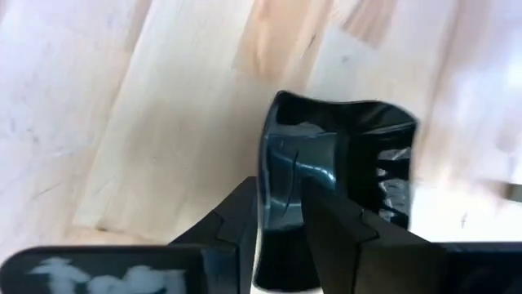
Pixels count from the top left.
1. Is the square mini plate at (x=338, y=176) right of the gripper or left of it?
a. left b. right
b. right
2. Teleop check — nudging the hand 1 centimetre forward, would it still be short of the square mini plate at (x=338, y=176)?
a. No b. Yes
b. Yes
